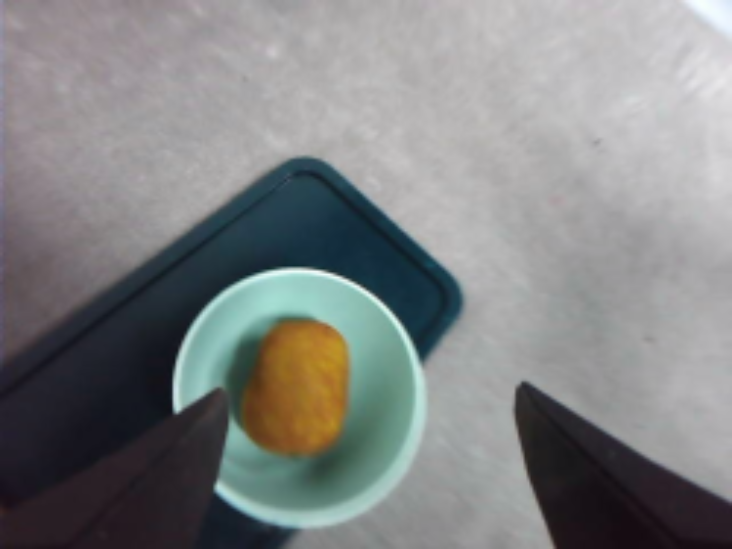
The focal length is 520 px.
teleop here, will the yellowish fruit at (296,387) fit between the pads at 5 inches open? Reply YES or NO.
YES
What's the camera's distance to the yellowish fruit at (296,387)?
10.3 inches
